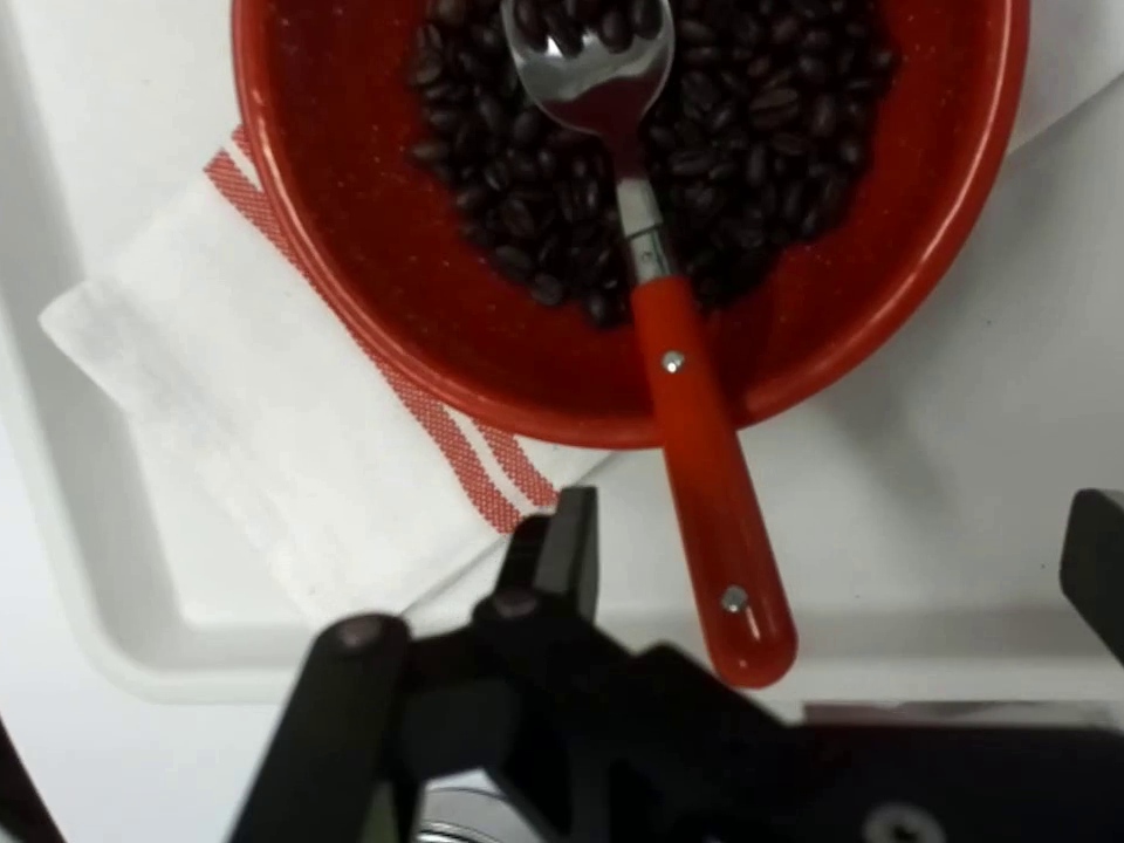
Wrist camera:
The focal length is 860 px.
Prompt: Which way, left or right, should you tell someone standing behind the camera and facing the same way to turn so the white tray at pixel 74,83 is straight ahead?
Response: Left.

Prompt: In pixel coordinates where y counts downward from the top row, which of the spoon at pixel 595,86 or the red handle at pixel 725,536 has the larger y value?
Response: The red handle.

